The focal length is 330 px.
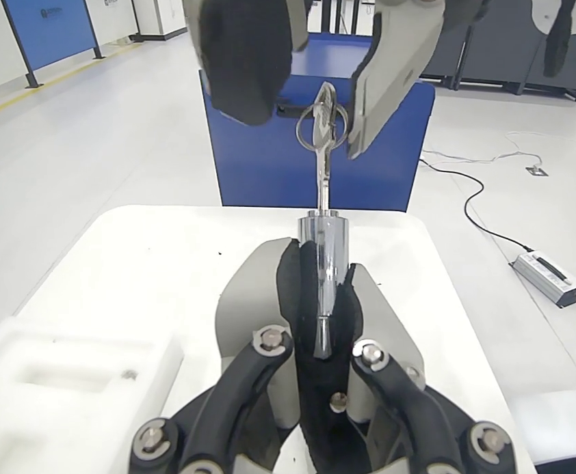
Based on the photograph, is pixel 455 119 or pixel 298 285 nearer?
pixel 298 285

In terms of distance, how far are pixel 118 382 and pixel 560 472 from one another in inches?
28.29

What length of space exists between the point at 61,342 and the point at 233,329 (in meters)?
0.373

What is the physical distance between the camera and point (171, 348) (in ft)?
1.185

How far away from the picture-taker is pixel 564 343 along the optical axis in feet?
3.408

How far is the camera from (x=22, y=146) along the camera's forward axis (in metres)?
2.504

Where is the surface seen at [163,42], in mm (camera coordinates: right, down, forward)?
(-2018, -3153, 5742)

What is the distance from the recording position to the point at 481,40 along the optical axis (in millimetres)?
3481

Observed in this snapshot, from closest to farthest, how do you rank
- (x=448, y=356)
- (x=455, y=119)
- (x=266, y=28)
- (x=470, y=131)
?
(x=266, y=28), (x=448, y=356), (x=470, y=131), (x=455, y=119)

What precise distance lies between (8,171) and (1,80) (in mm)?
1905

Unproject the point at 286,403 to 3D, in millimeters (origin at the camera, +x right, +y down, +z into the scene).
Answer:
(-1, 47, 88)

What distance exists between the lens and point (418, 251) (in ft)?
1.753

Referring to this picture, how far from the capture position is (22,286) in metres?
1.344

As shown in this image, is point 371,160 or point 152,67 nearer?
point 371,160

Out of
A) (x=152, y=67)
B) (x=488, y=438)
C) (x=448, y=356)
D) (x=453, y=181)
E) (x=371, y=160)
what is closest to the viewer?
(x=488, y=438)

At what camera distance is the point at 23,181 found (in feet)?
6.779

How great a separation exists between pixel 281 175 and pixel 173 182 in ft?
4.877

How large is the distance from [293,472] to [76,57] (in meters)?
5.876

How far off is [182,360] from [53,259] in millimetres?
1409

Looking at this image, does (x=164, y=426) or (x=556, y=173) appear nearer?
(x=164, y=426)

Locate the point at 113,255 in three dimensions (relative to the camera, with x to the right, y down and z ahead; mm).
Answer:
(-276, 31, 546)

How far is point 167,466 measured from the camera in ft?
0.203

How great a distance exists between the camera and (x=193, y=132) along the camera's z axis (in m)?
2.624
